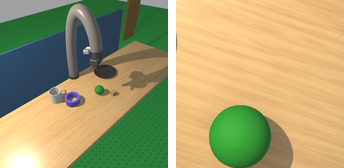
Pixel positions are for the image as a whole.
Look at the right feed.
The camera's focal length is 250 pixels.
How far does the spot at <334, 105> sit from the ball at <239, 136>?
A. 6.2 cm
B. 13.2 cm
B
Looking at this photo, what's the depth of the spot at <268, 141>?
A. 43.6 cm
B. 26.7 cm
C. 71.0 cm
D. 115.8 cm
B
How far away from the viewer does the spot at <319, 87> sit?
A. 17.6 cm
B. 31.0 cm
B
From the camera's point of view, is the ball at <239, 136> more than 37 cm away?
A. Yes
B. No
B
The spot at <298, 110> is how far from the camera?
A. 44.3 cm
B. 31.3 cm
B
